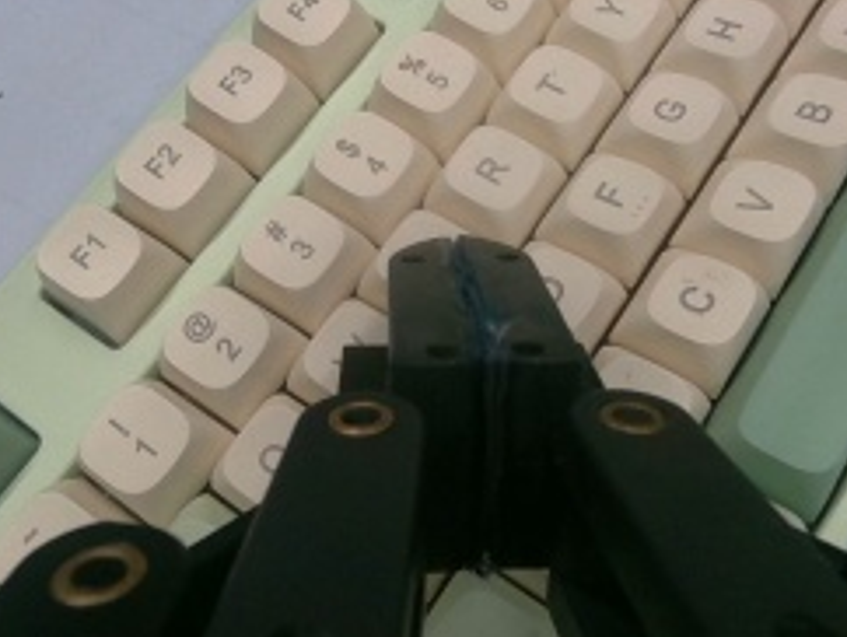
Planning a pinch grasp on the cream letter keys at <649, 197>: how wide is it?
About 1.6 centimetres
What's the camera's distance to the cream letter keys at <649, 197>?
About 11.6 centimetres
